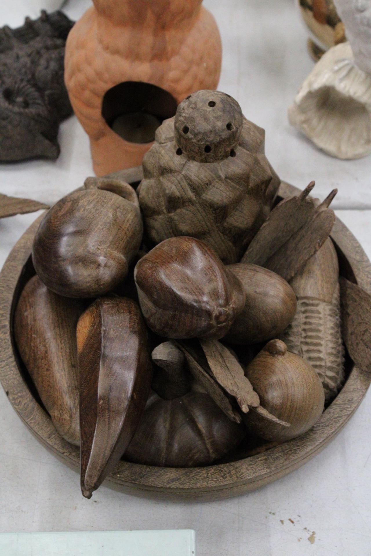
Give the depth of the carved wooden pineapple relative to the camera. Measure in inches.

25.3 inches.

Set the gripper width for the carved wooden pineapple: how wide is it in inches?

4.1 inches.

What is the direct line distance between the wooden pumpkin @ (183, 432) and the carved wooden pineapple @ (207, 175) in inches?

7.9 inches.

